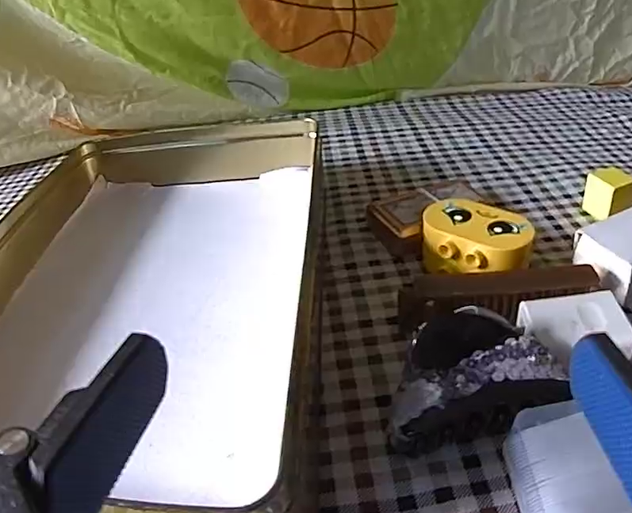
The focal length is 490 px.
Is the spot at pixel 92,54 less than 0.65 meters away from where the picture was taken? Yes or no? yes
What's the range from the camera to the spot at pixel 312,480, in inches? Around 6.1 inches.
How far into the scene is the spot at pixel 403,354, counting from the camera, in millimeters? Its depth is about 220 millimeters.
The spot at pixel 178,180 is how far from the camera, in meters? Depth: 0.377 meters.
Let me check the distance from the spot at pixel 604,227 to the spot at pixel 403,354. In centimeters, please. Close to 13.4 centimeters.
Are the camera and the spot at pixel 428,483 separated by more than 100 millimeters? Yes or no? yes
